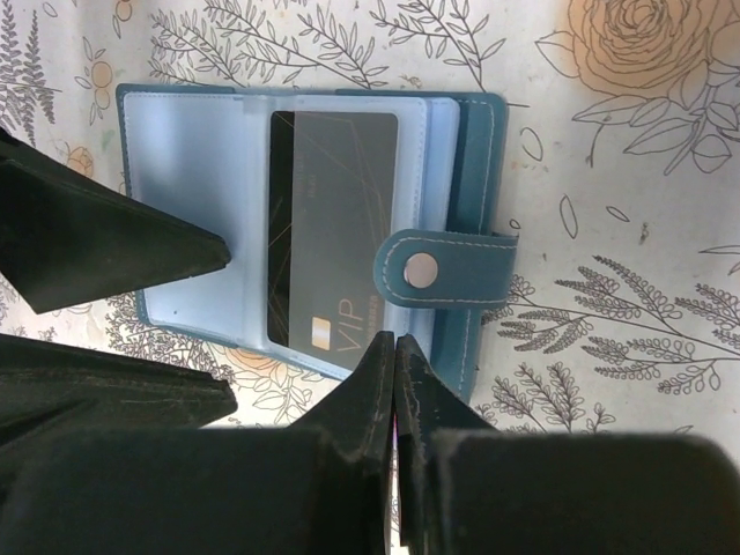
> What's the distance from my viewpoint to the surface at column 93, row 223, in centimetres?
17.9 cm.
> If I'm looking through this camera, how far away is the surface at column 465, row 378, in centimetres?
16.6 cm.
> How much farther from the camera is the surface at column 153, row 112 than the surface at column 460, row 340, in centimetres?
3.8 cm.
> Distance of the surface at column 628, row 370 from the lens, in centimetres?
14.7 cm.
